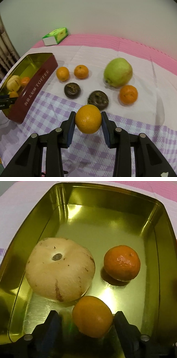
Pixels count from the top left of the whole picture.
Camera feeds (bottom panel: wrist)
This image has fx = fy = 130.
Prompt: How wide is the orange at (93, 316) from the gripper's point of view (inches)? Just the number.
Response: 1.5

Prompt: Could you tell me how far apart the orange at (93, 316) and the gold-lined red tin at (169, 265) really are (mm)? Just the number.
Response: 107

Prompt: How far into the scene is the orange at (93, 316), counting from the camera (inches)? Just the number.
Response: 4.0

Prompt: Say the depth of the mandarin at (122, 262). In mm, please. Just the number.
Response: 118

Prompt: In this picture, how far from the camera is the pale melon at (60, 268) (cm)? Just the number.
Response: 9.6

